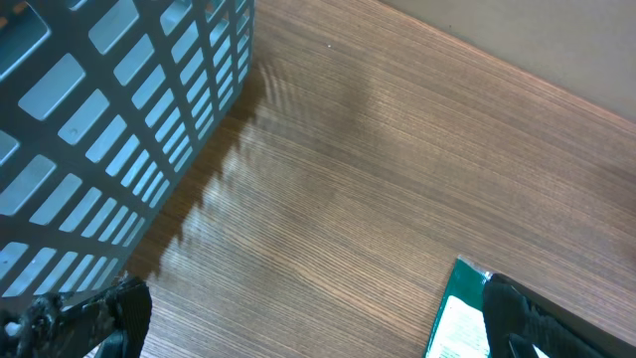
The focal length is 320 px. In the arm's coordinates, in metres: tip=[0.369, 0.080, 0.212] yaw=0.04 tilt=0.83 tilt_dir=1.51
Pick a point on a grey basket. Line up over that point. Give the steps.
Grey basket: pixel (124, 70)
Spot straight below the gripper: (291, 301)
Offset right in the picture ≈ -0.092 m
Offset up in the picture ≈ 0.103 m
Picture right, in the arm's axes = (cos(yaw), sin(yaw)) = (cos(0.04), sin(0.04)) = (0.999, 0.040)
Picture up, in the arm's axes = (-sin(yaw), cos(yaw)) = (-0.040, 0.999)
Move = offset right * picture right + offset up * picture up = -0.092 * (0.999, 0.040) + 0.103 * (-0.040, 0.999) = (-0.096, 0.099) m
New position = tip + move = (0.369, 0.080) + (-0.096, 0.099) = (0.273, 0.179) m
Length of the move = sqrt((-0.096)^2 + 0.099^2) = 0.138 m
Lined up before the move (within 0.02 m)? 0.138 >= 0.02, so no
